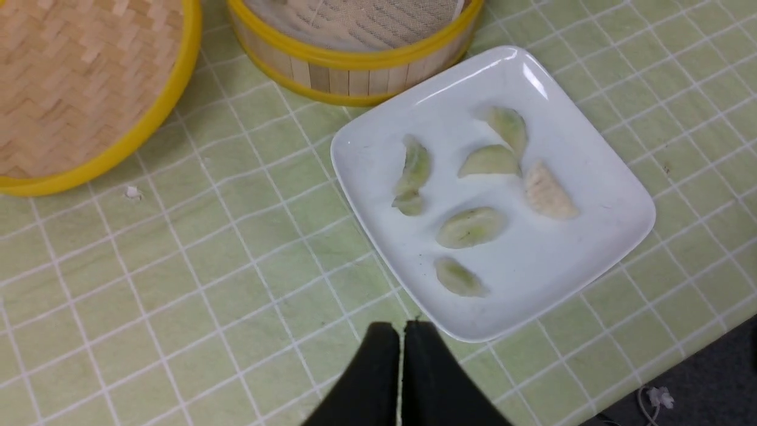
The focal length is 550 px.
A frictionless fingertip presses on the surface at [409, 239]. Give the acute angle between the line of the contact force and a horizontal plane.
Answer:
89 deg
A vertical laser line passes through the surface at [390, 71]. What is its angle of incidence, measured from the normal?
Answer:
90 deg
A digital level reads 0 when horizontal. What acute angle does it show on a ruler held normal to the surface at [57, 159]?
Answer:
66 deg
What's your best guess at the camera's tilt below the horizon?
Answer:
69 deg
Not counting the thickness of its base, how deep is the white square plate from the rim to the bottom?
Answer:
0.017 meters
